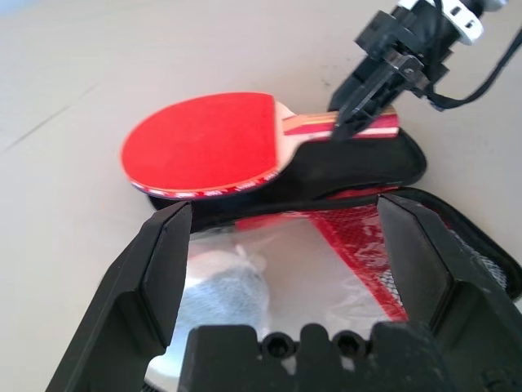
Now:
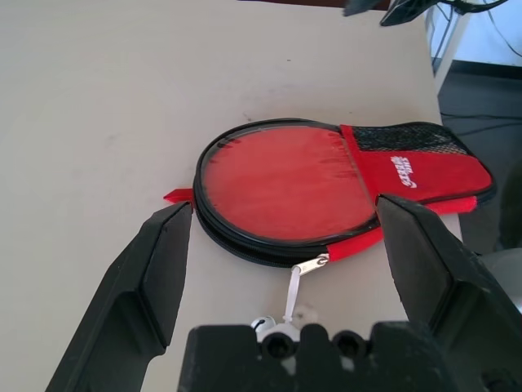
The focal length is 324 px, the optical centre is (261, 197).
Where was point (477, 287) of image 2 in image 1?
on the gripper
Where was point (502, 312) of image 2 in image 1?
on the gripper
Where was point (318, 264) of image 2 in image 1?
hidden
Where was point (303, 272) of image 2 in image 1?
hidden
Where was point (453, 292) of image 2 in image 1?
on the gripper
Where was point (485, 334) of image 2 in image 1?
on the gripper
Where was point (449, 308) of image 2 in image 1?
on the gripper
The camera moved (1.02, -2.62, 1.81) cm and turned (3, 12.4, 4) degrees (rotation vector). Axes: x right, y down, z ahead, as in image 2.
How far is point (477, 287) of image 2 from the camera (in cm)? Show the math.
In image 1: it moves with the camera, so can't triangulate
Estimated depth ≈ 7.4 cm
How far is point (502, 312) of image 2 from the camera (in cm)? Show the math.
In image 1: it moves with the camera, so can't triangulate
Estimated depth ≈ 6.8 cm
